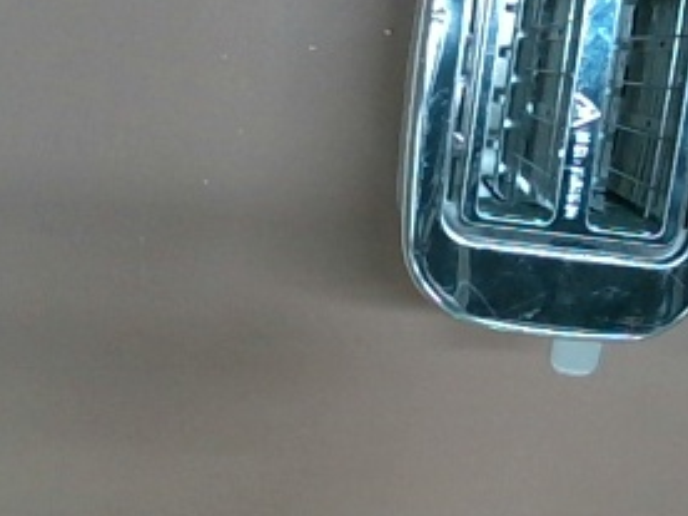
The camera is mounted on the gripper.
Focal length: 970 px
<question>Which one's further back, point x=679, y=238 or point x=272, y=479?</question>
<answer>point x=272, y=479</answer>
<question>Could you estimate how far point x=103, y=8 is from the camera? (Unit: m)</question>
<answer>0.604 m</answer>
<question>Find the depth of point x=118, y=365. (Unit: m)</question>
<answer>0.653 m</answer>
<question>Tell me how much more distant point x=58, y=245 is than point x=539, y=253. (Unit: m)</question>
<answer>0.194 m</answer>
